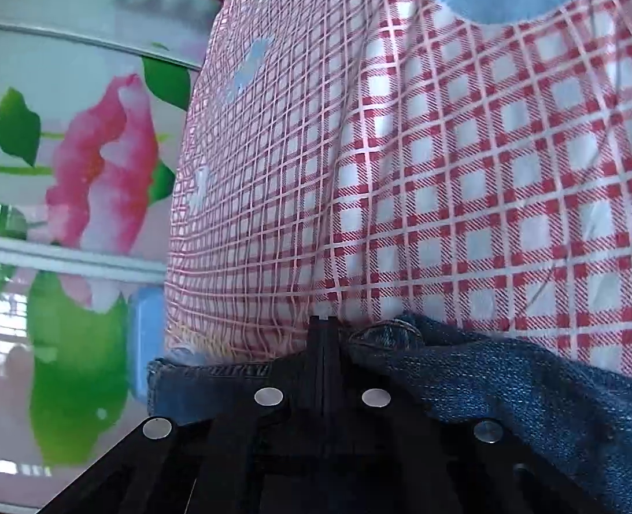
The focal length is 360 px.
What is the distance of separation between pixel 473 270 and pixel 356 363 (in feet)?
0.120

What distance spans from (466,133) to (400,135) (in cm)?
2.2

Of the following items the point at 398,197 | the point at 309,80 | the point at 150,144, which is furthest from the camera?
the point at 150,144

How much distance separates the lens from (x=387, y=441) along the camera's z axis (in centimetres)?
6.3

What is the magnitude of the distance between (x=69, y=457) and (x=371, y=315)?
1.224 meters

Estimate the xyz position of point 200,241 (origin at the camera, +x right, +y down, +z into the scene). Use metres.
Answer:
(-0.081, -0.010, 0.244)

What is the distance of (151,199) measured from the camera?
1.076 meters

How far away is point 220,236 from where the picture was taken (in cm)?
20.9

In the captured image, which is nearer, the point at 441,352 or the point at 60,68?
the point at 441,352

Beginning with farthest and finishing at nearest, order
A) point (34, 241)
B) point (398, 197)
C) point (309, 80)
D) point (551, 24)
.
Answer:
point (34, 241), point (309, 80), point (398, 197), point (551, 24)

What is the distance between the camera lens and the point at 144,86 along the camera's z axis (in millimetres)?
1065

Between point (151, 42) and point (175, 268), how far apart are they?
4.049 feet

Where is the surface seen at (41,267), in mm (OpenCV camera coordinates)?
(-813, 44, 829)

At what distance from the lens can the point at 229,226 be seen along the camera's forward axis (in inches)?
7.75

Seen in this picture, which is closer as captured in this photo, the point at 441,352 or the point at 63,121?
the point at 441,352

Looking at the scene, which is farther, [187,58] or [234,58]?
[187,58]

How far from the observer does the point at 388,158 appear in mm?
99

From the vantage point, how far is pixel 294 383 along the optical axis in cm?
8.1

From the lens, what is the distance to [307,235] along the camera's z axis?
129mm

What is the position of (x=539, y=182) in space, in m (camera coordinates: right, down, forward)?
(0.046, -0.015, 0.062)

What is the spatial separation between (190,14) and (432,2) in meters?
1.501

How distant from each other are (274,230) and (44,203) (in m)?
1.100

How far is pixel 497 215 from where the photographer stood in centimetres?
7.0
